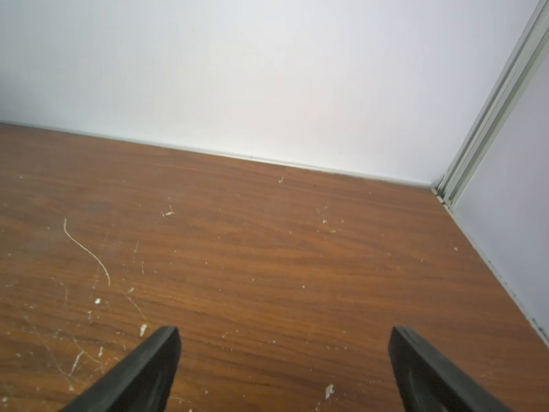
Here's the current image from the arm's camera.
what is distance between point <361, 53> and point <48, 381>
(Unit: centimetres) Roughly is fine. 52
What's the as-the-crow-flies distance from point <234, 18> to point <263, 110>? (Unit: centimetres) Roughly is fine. 14
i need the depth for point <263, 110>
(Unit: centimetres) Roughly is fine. 45
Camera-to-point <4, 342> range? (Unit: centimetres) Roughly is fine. 19
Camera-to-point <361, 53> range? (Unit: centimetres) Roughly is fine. 38
